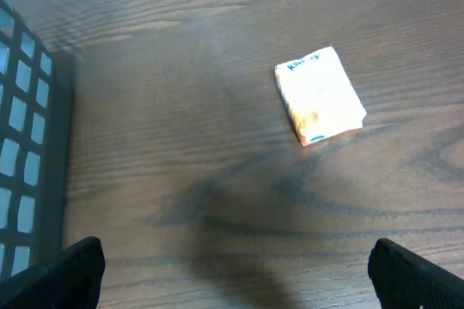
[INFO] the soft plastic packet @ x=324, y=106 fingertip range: 6.5 inches
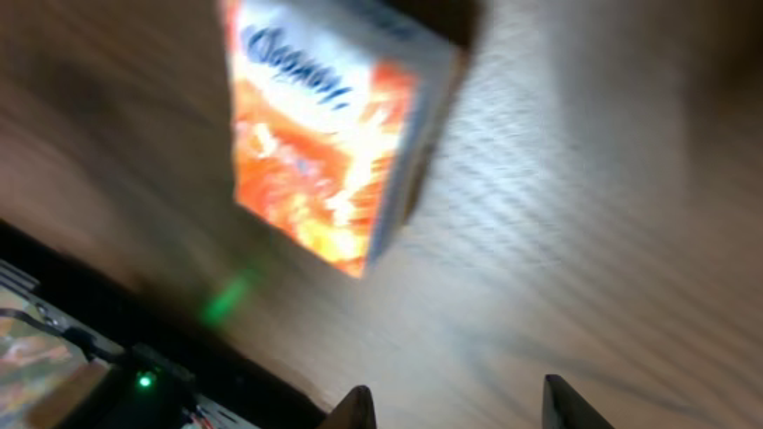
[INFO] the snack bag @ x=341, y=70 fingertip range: 3.1 inches
